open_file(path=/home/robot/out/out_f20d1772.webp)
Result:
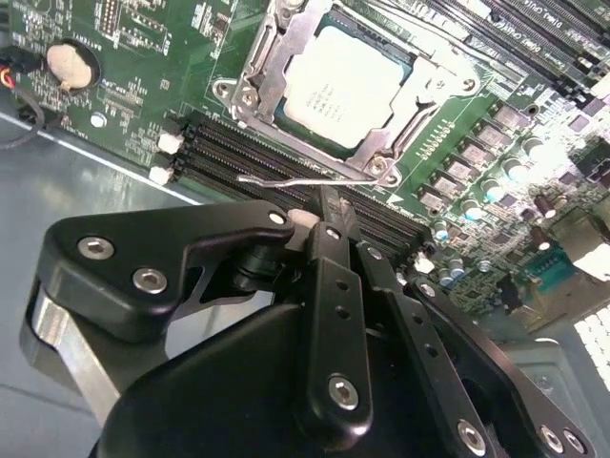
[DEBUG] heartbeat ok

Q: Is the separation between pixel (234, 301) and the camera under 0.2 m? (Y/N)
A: Y
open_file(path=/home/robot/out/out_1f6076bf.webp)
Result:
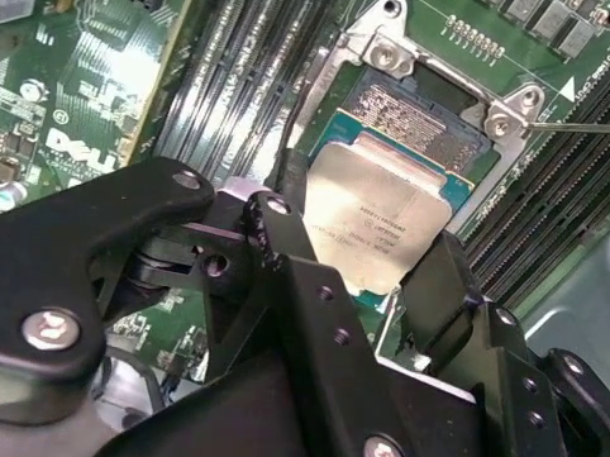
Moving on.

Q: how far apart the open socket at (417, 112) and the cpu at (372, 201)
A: About 0.048 m
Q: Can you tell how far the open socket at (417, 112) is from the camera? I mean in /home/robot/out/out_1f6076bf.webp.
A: About 0.171 m
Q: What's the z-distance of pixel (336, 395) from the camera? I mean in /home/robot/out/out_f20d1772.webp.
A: About 0.062 m
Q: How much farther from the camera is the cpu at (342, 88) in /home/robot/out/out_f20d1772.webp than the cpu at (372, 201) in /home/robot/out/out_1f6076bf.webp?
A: 0.023 m
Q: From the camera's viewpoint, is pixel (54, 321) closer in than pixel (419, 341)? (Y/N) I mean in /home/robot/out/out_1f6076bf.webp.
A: Y
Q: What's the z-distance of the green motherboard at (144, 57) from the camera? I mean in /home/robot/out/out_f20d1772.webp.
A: About 0.172 m
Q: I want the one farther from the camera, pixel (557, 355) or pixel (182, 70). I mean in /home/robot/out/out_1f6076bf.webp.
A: Pixel (182, 70)
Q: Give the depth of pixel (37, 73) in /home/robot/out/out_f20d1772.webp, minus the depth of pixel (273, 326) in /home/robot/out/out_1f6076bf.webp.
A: 0.093 m
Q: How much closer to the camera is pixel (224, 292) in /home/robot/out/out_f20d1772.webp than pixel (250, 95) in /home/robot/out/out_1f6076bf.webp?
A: 0.068 m
